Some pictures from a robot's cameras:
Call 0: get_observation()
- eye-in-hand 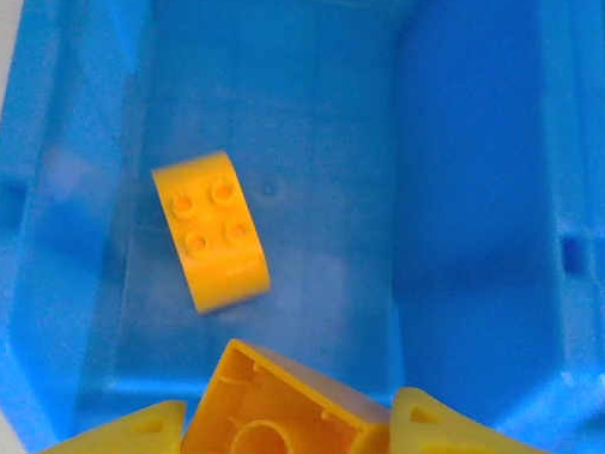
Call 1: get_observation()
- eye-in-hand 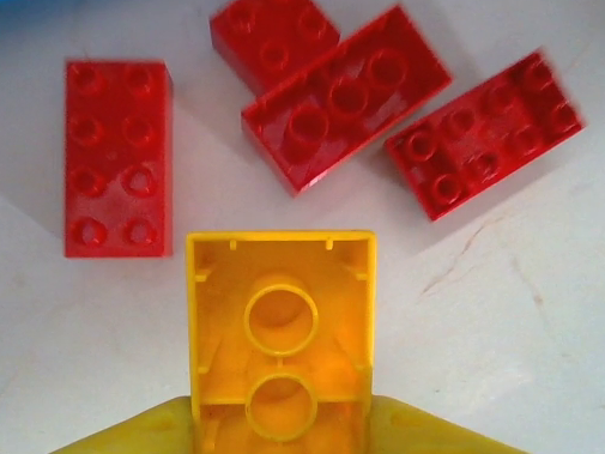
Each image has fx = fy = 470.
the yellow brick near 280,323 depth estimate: 8.1 centimetres
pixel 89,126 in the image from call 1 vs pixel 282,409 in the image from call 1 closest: Pixel 282,409 in the image from call 1
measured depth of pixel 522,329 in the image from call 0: 13.6 centimetres
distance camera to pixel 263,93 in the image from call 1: 15.9 centimetres
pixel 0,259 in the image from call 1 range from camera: 15.7 centimetres
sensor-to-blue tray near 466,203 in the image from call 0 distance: 17.3 centimetres
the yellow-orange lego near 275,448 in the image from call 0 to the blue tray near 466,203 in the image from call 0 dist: 11.8 centimetres
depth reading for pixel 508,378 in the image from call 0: 13.9 centimetres
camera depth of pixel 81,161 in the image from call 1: 14.4 centimetres
